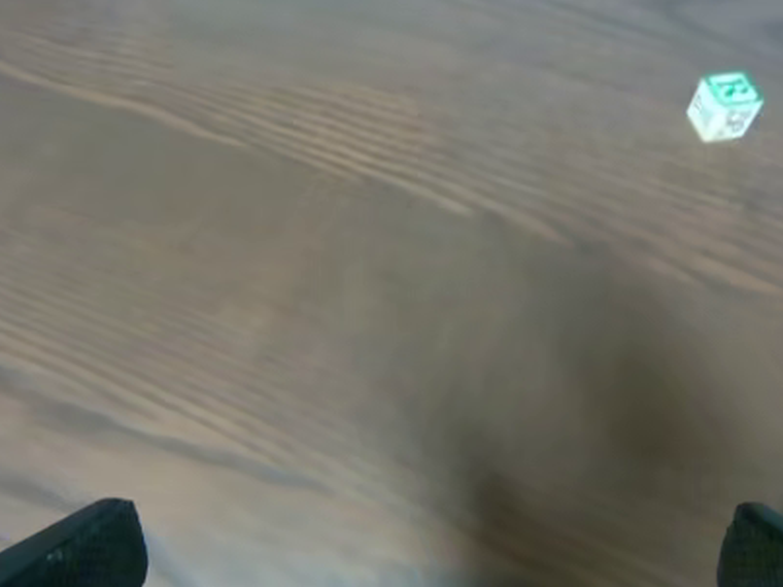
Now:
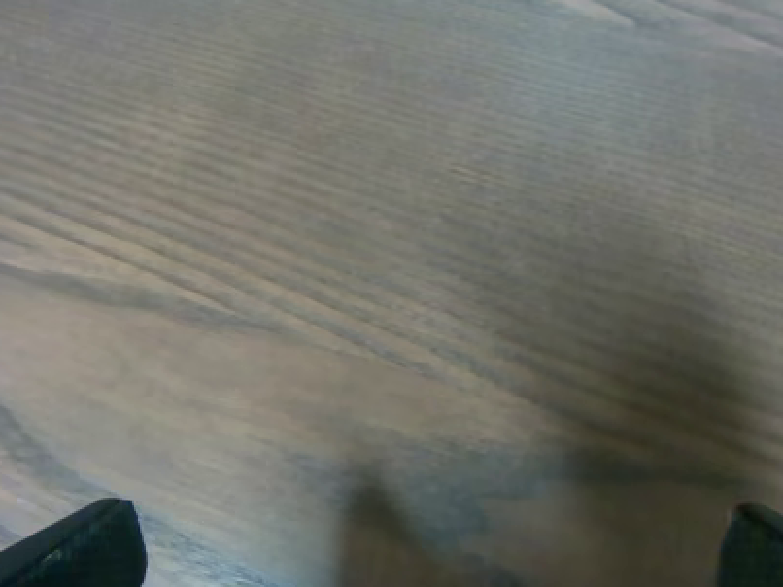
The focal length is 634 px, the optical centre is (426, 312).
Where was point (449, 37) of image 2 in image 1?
[441, 255]
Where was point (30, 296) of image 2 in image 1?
[153, 455]
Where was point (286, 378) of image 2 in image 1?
[326, 521]
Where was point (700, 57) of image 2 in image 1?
[618, 278]
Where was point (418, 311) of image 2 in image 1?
[413, 476]
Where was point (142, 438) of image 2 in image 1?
[234, 561]
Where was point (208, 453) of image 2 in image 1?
[277, 573]
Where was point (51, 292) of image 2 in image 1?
[167, 452]
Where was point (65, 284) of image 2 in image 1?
[176, 447]
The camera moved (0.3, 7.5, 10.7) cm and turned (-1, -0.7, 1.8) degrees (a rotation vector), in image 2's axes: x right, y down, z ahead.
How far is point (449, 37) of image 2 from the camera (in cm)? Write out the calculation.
Same point in image 1: (441, 255)
Lens distortion: small
Corrected for the turn = (441, 255) rotated by (1, 0.7, -1.8) degrees = (447, 243)
Parallax in y = 243 - 37 = 206 px
Pixels from centre = 243 - 312 = -69 px
Depth = (focal length * move down - pixels from centre * move ahead) / parallax = (634 * 7.5 - (-69) * 10.7) / 206 = (4755 - (-738.3)) / 206 = 5493.3 / 206 = 26.7 cm
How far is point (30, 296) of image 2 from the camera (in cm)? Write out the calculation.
Same point in image 1: (153, 455)
Lens distortion: small
Corrected for the turn = (153, 455) rotated by (1, 0.7, -1.8) degrees = (168, 451)
Parallax in y = 451 - 296 = 155 px
Pixels from centre = 451 - 312 = 139 px
Depth = (focal length * move down - pixels from centre * move ahead) / parallax = (634 * 7.5 - 139 * 10.7) / 155 = (4755 - 1487.3) / 155 = 3267.7 / 155 = 21.1 cm
